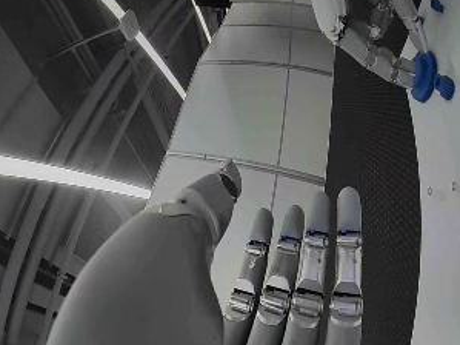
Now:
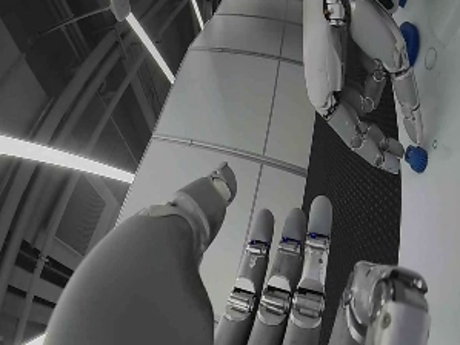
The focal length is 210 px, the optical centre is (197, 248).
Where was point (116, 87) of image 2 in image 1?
[128, 104]
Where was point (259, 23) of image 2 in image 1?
[266, 32]
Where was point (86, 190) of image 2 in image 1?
[103, 208]
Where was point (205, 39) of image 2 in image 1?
[213, 52]
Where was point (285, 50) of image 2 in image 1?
[293, 57]
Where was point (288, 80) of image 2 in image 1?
[299, 89]
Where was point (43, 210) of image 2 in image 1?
[61, 228]
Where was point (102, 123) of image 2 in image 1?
[116, 142]
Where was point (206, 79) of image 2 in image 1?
[217, 92]
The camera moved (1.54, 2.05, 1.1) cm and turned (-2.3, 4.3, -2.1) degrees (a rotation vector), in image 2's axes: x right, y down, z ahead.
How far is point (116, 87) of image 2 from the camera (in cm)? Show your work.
Match in image 1: (128, 104)
Lens distortion: too large to triangulate
Depth ~ 251.4 cm
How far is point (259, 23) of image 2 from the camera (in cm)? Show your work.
Match in image 1: (266, 32)
Lens distortion: too large to triangulate
Depth ~ 169.7 cm
